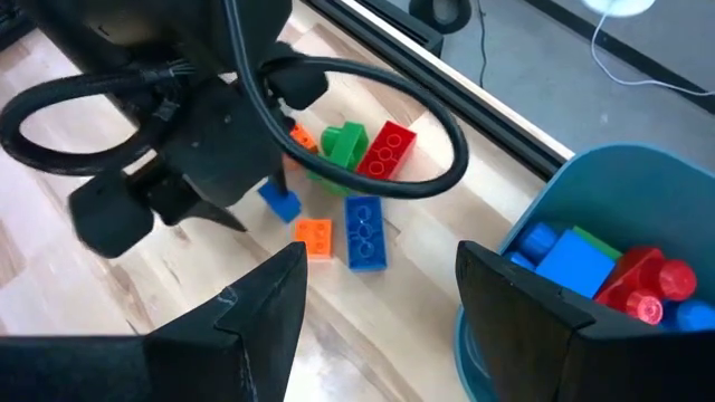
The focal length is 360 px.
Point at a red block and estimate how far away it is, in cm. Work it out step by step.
Pixel: (383, 160)
Opposite edges: (372, 144), (402, 162)
Size in the image = sqrt((402 - 372)^2 + (162 - 144)^2) = 35 px
Actual size ≈ 3.3 cm
Depth = focal length * actual size / size in the image = 360 * 3.3 / 35 = 33.9 cm
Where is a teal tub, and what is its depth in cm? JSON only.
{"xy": [627, 191], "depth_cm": 24.4}
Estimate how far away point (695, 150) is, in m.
1.188
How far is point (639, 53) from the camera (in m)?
1.327
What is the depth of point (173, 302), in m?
0.328
